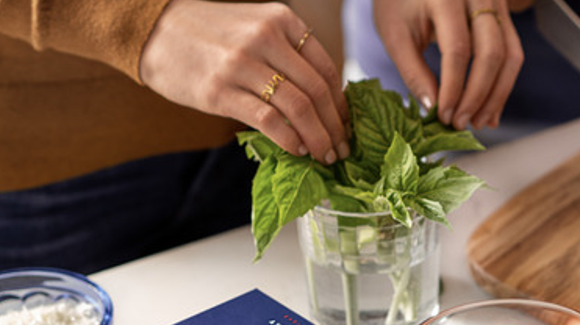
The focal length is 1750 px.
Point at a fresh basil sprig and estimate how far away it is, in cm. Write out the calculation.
Location: (366, 167)
Endpoints: (254, 189), (482, 146)
Size in the image = sqrt((482 - 254)^2 + (189 - 146)^2) = 232 px
True size: about 13.8 cm
Distance = focal length * true size / size in the image = 1750 * 13.8 / 232 = 104.1 cm
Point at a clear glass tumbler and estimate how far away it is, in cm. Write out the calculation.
Location: (369, 274)
Endpoints: (305, 214), (418, 322)
Size in the image = sqrt((418 - 305)^2 + (322 - 214)^2) = 156 px
True size: about 9.5 cm
Distance = focal length * true size / size in the image = 1750 * 9.5 / 156 = 106.6 cm
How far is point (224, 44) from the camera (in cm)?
101.1
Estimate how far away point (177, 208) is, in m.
1.295
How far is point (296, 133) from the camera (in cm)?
102.8
